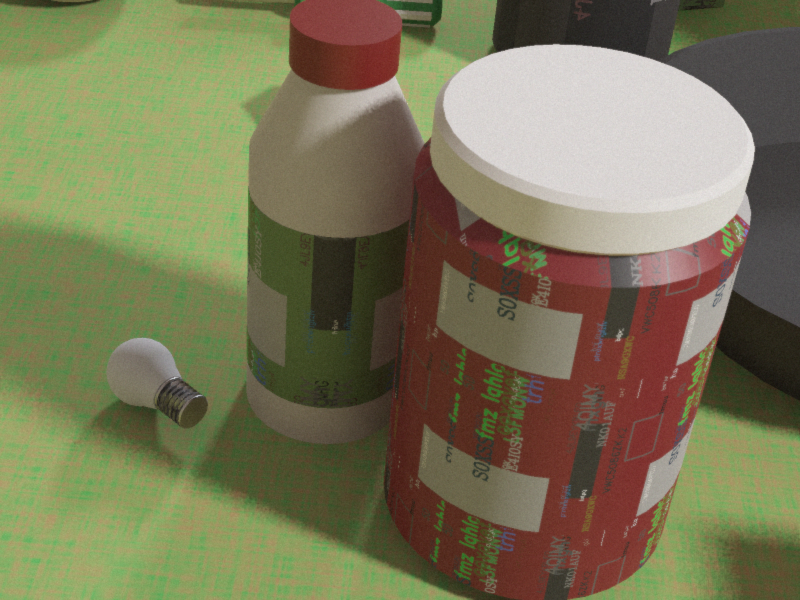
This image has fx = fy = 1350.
Q: Okay, how far behind the jar at (560, 314) does the bulb at (154, 381) sit?
[1] 10.3 centimetres
[2] 16.8 centimetres
A: [1]
Q: camera to the bottle at (330, 226) distance pls
[1] 37.0 centimetres
[2] 20.3 centimetres
[3] 122.5 centimetres
[4] 67.3 centimetres
A: [1]
Q: Range to the surface at (787, 451)?
[1] 20.3 centimetres
[2] 9.5 centimetres
[3] 43.3 centimetres
[4] 4.4 centimetres
A: [3]
